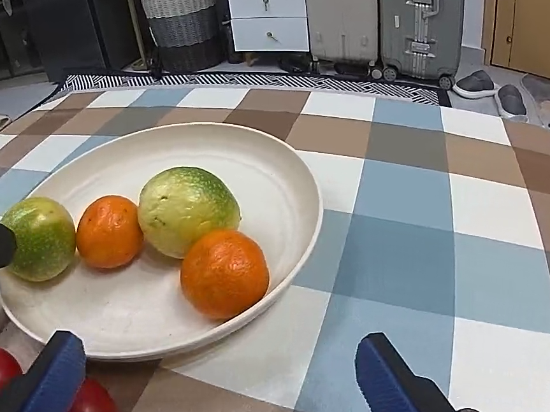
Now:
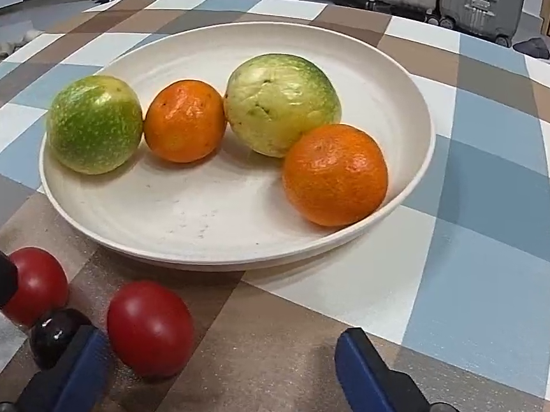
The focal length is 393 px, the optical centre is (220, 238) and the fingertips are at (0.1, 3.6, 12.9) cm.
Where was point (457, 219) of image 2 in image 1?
[352, 291]
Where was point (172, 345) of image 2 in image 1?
out of view
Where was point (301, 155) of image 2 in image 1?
[193, 260]
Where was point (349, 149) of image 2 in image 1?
[228, 253]
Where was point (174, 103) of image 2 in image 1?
[97, 219]
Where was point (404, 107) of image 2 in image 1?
[300, 194]
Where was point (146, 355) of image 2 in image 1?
out of view
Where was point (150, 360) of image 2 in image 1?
out of view
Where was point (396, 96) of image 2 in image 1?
[294, 184]
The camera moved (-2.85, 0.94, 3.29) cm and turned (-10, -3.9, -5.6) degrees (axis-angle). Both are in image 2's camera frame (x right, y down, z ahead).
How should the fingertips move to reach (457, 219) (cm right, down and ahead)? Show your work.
Same point in image 1: (352, 291)
Lens distortion: too large to triangulate
Estimated depth ≈ 15.3 cm
Right of the camera ≈ 10.6 cm
Down from the camera ≈ -0.9 cm
Offset = (right, down, depth) − fingertips = (10.6, -0.9, 15.3) − (0.1, 3.6, 12.9) = (10.5, -4.5, 2.4) cm
Between the fingers? no
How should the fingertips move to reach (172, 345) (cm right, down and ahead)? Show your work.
Same point in image 1: out of view, so can't triangulate
Estimated depth ≈ 11.6 cm
Right of the camera ≈ -1.5 cm
Down from the camera ≈ 3.3 cm
Offset = (right, down, depth) − fingertips = (-1.5, 3.3, 11.6) − (0.1, 3.6, 12.9) = (-1.6, -0.3, -1.3) cm
Between the fingers? yes
